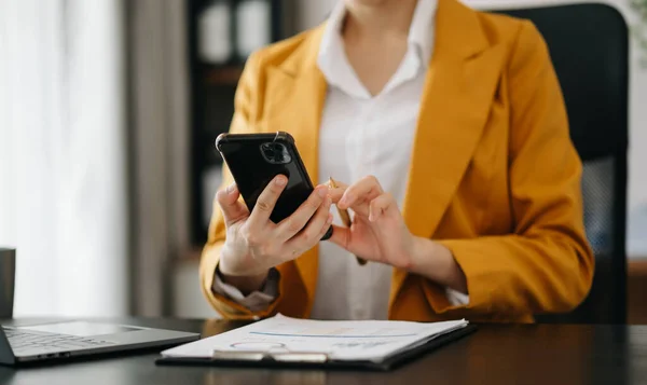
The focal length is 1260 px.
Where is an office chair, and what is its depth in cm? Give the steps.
Pixel: (594, 137)
Opposite edges: (583, 3), (611, 322)
Span in pixels = √((611 - 583)² + (322 - 3)²) = 320 px
Actual span ≈ 45.6 cm
Depth = focal length · actual span / span in pixels = 1260 · 45.6 / 320 = 179.6 cm
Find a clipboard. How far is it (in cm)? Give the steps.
Pixel: (315, 356)
Opposite edges: (155, 362), (475, 330)
Span in pixels = √((475 - 155)² + (362 - 330)²) = 322 px
Actual span ≈ 30.5 cm
Depth = focal length · actual span / span in pixels = 1260 · 30.5 / 322 = 119.3 cm
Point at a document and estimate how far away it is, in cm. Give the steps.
Pixel: (315, 340)
Opposite edges: (162, 353), (466, 325)
Span in pixels = √((466 - 162)² + (353 - 325)²) = 305 px
Actual span ≈ 30.6 cm
Depth = focal length · actual span / span in pixels = 1260 · 30.6 / 305 = 126.4 cm
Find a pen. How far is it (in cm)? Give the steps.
Pixel: (345, 218)
Opposite edges: (329, 177), (362, 264)
Span in pixels = √((362 - 329)² + (264 - 177)²) = 93 px
Actual span ≈ 11.5 cm
Depth = focal length · actual span / span in pixels = 1260 · 11.5 / 93 = 155.8 cm
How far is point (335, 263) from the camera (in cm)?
178.7
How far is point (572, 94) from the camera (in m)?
1.806
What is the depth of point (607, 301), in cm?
178.2
